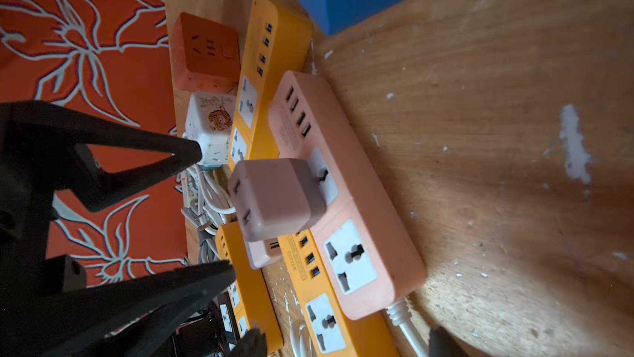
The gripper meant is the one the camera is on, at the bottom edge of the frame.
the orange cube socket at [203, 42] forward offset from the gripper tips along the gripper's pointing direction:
25.9 cm
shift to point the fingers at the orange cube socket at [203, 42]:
16.1 cm left, then 10.6 cm up
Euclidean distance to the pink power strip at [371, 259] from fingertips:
4.7 cm
